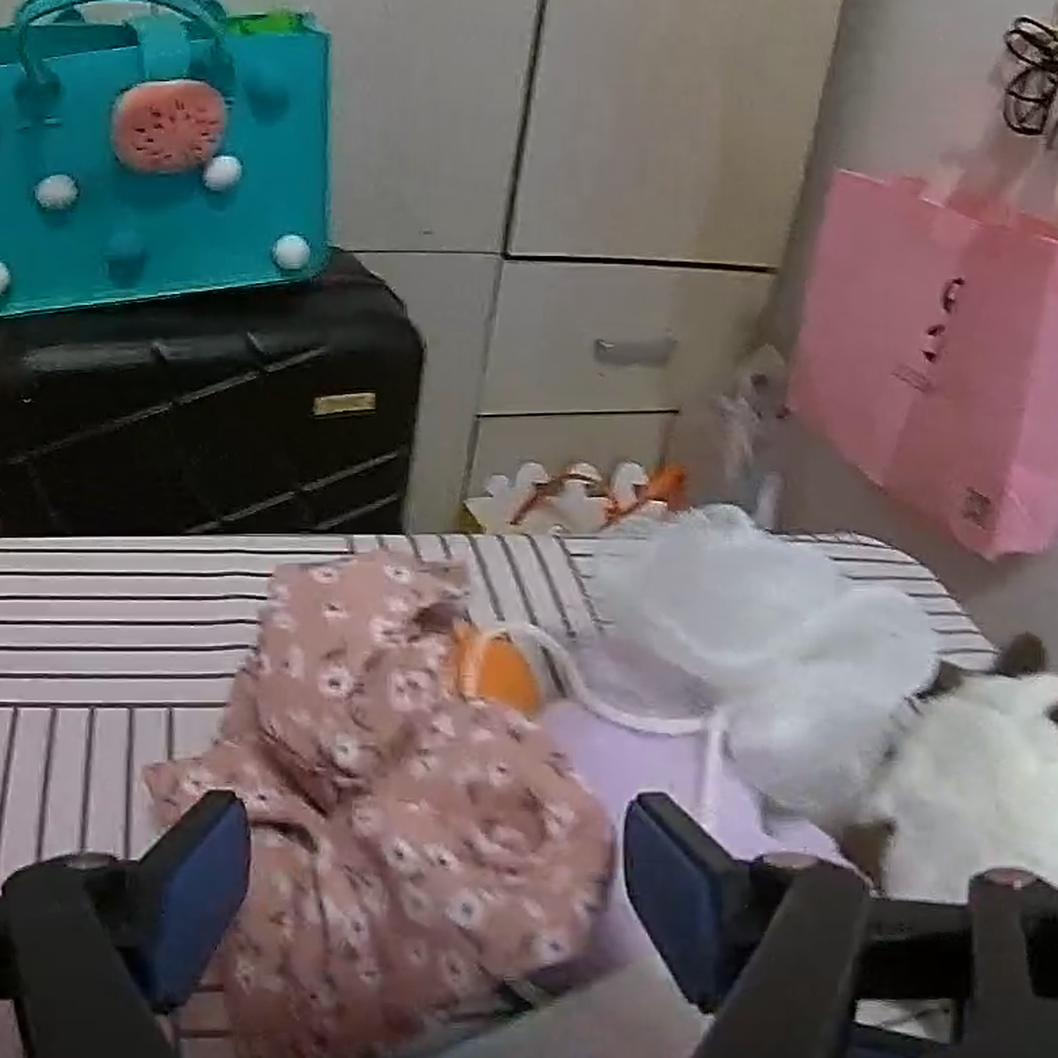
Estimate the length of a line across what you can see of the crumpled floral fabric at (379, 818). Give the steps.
Actual size ≈ 9.2 cm
Edges: (290, 570), (457, 1034)
Size in pixels = √((457 − 290)² + (1034 − 570)²) = 493 px
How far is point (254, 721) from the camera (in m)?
0.206
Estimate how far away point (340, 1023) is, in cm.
16.0
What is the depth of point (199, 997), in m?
0.191
